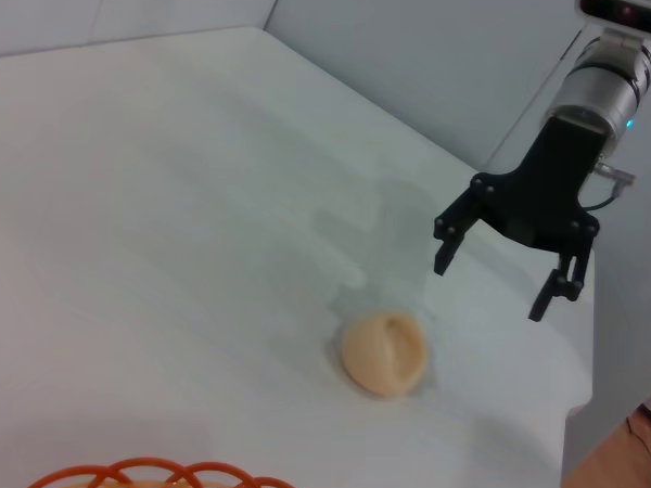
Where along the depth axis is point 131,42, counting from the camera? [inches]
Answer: About 28.3 inches
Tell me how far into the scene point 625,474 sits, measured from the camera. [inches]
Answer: About 68.4 inches
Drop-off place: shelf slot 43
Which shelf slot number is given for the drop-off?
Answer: The drop-off is shelf slot 43.
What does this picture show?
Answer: It shows a robot arm with an open black gripper near a small, round, peach-coloured object on a white table.
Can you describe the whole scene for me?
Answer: A smooth, pale table stands beside a light grey wall, with a small round peach-coloured object resting on it. A robot arm with a black two-fingered gripper reaches in from the upper right, its fingers open. Looping orange-red strands show along the bottom edge, and something brown is partly visible in the lower right corner.
